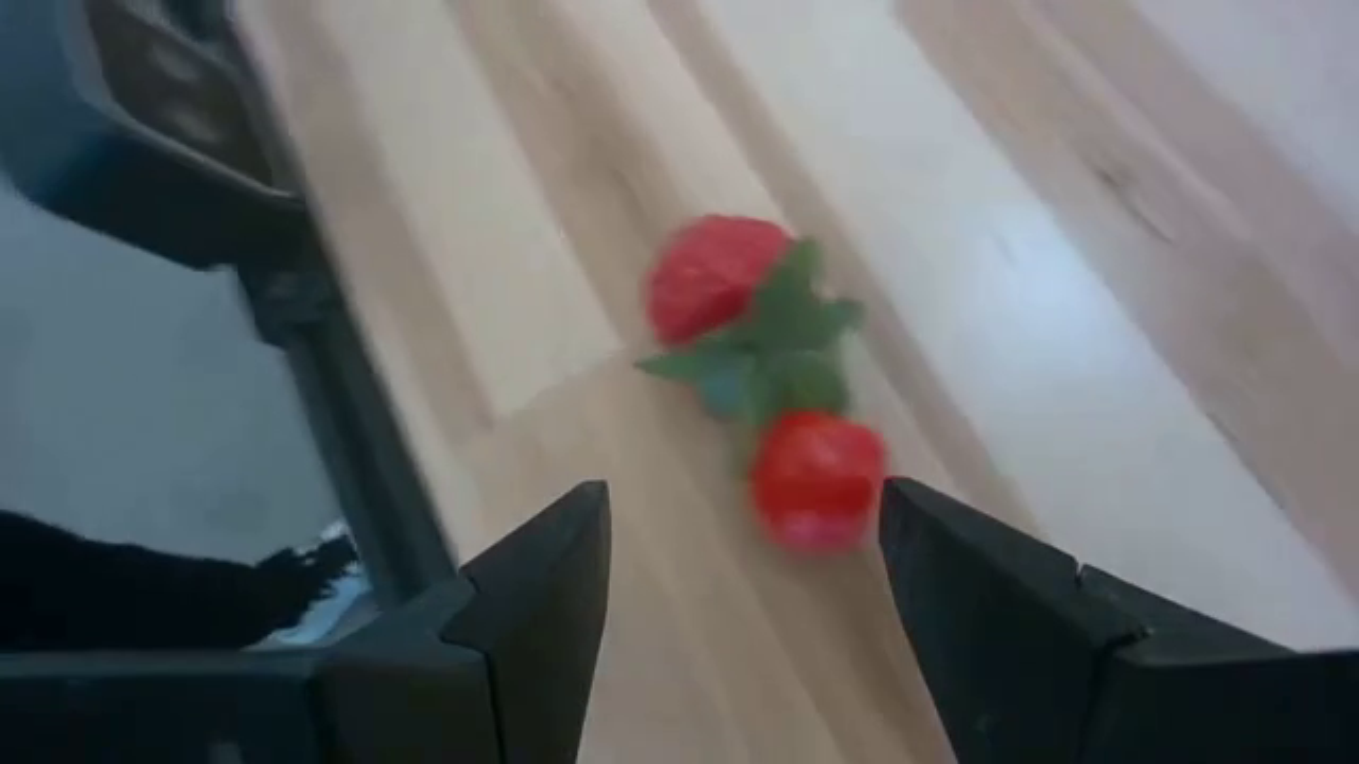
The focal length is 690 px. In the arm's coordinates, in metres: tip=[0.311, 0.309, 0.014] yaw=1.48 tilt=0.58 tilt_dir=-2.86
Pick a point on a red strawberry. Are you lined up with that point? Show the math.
Red strawberry: pixel (718, 255)
Spot straight below the gripper: (755, 505)
Gap right in the image ≈ -0.005 m
Gap up in the image ≈ 0.042 m
Image right, in the arm's axes = (cos(yaw), sin(yaw)) = (cos(1.48), sin(1.48)) = (0.091, 0.996)
Image up, in the arm's axes = (-sin(yaw), cos(yaw)) = (-0.996, 0.091)
Move = gap right × image right + gap up × image up = -0.005 × (0.091, 0.996) + 0.042 × (-0.996, 0.091) = (-0.042, -0.001) m
New position = tip + move = (0.311, 0.309) + (-0.042, -0.001) = (0.269, 0.308) m
Length of the move = √((-0.042)² + (-0.001)²) = 0.042 m
Lined up (within 0.02 m)? 0.042 ≥ 0.02, so no
